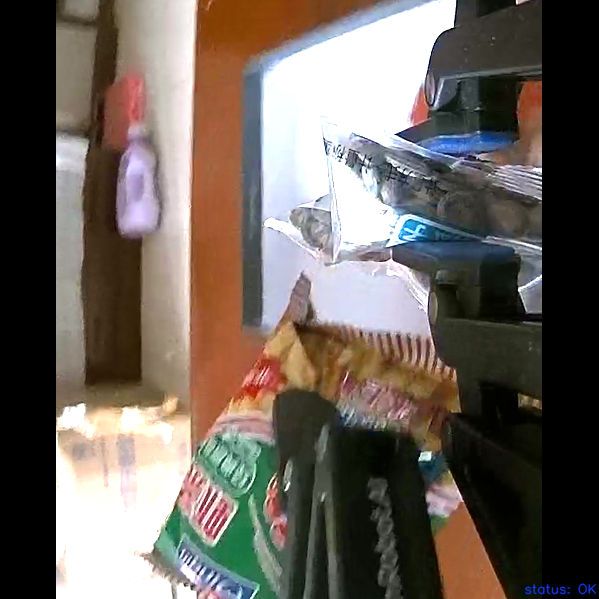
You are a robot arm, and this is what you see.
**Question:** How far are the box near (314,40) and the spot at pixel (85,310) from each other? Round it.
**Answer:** Roughly 1.6 m in a straight line.

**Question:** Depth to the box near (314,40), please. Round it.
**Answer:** Approximately 0.3 m.

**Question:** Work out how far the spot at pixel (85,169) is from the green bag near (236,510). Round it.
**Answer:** It's about 1.7 m.

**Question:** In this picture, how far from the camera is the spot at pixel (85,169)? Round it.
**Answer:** The depth is 1.7 m.

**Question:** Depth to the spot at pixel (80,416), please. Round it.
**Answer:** Approximately 1.3 m.

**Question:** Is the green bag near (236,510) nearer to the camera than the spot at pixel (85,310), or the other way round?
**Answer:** I'd say the green bag near (236,510).

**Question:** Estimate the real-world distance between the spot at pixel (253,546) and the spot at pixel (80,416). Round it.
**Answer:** approx 1.3 m

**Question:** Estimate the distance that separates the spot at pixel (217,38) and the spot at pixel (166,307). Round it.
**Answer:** approx 1.3 m

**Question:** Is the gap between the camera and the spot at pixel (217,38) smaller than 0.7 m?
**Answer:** Yes.

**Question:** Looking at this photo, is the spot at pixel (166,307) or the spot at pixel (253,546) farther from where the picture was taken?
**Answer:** The spot at pixel (166,307), by depth.

